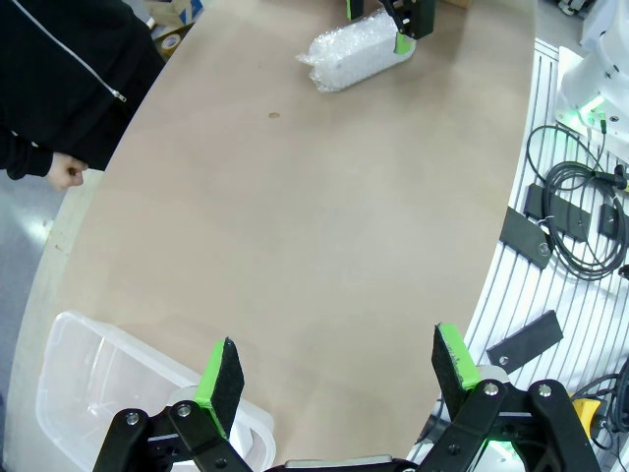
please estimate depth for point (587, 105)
54.6 cm.
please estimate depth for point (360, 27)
42.4 cm.
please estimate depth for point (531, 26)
48.7 cm.
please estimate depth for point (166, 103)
52.5 cm.
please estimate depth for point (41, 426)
34.8 cm.
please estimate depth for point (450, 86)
48.0 cm.
